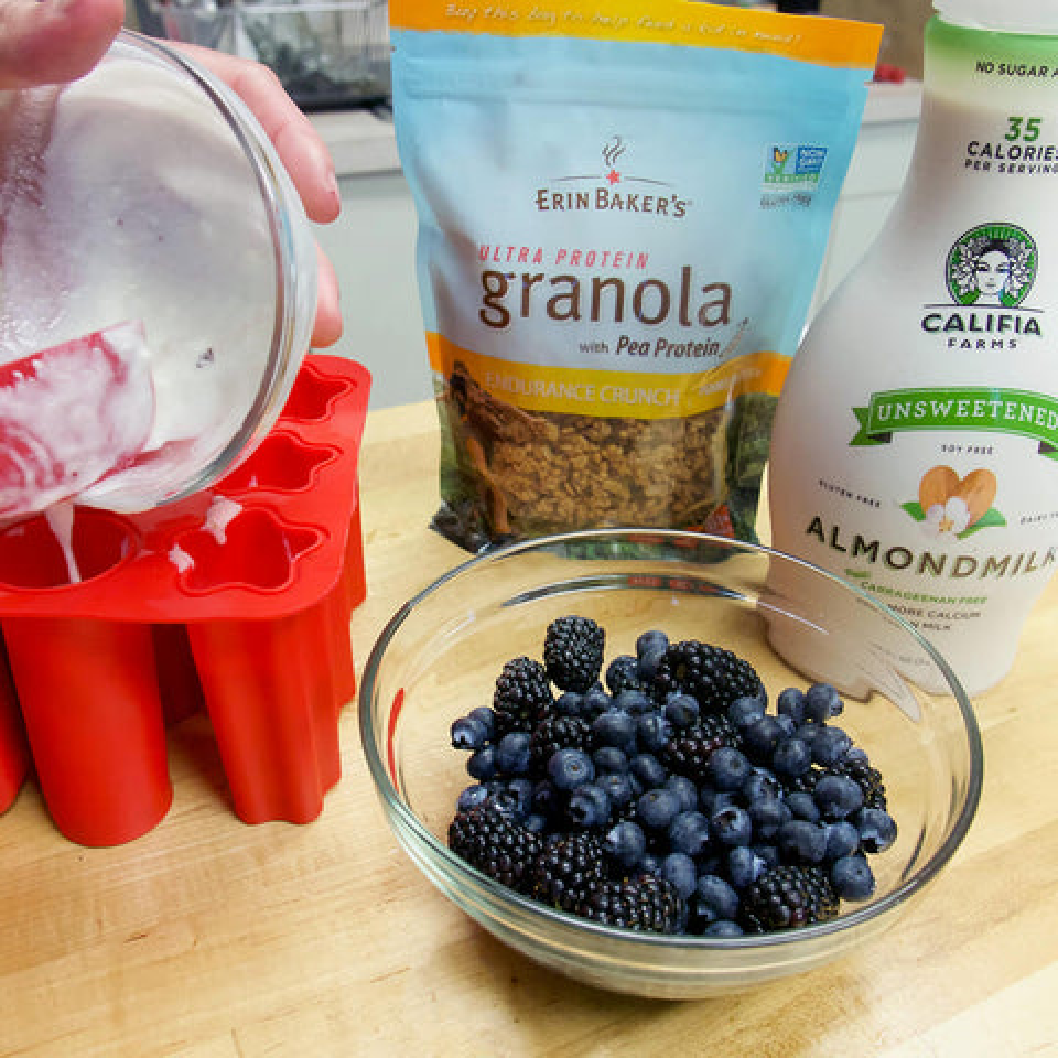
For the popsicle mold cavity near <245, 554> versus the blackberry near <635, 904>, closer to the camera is the blackberry.
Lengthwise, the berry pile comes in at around 124 mm.
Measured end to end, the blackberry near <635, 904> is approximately 27 mm.
